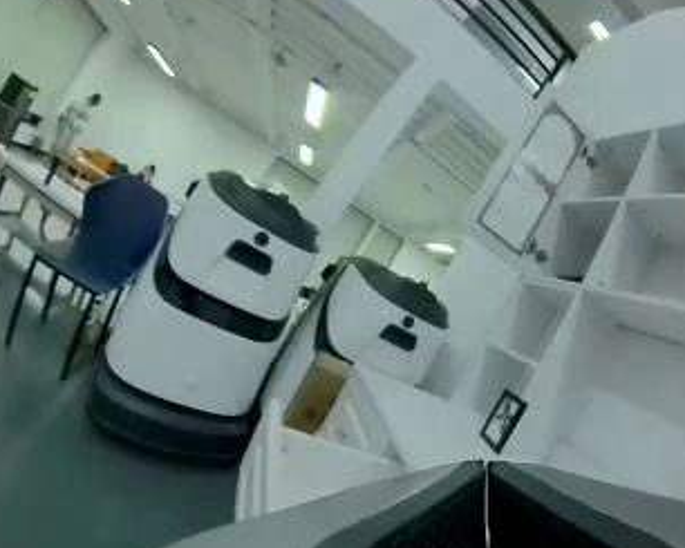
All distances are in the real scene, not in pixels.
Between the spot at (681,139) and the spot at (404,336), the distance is 4.1 feet.
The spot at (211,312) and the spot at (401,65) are 7.2 feet apart.
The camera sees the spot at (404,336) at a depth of 4.4 feet.
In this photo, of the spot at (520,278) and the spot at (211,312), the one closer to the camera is the spot at (520,278).
